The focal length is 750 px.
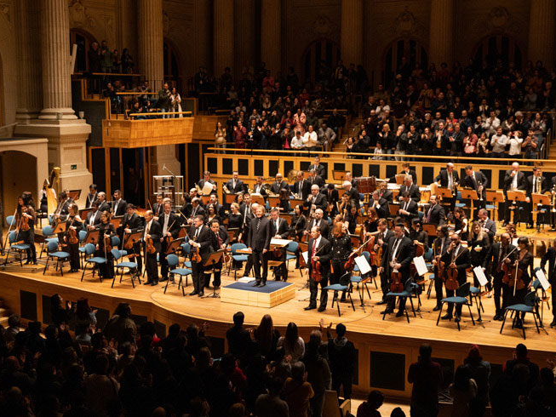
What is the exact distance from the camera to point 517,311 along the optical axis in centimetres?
1261

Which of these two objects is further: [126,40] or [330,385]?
[126,40]

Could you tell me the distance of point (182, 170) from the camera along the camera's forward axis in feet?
91.2

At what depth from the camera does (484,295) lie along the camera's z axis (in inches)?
584

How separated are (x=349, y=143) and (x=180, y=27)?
32.2 feet

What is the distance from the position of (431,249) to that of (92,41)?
603 inches

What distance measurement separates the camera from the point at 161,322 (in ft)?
46.3

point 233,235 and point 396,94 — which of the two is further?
point 396,94

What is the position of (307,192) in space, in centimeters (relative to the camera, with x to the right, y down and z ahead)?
(79, -42, 1985)

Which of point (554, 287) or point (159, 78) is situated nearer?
point (554, 287)

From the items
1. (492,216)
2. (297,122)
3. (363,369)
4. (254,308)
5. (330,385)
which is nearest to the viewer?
(330,385)

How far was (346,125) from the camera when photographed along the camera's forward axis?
25.8 m

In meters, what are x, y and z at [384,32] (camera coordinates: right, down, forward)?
(4.21, -6.95, 29.63)

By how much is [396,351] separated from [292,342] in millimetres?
2752

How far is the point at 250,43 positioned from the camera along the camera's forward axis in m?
30.8

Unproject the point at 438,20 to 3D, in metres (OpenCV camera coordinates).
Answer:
(5.86, -6.87, 27.41)

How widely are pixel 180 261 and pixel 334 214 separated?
157 inches

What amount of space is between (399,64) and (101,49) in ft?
38.6

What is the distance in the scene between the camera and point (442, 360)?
38.3 feet

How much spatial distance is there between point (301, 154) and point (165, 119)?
436cm

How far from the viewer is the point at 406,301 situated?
1454cm

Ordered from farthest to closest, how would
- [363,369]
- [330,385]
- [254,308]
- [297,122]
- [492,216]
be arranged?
[297,122] > [492,216] > [254,308] > [363,369] > [330,385]

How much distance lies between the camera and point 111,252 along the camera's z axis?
1587 centimetres
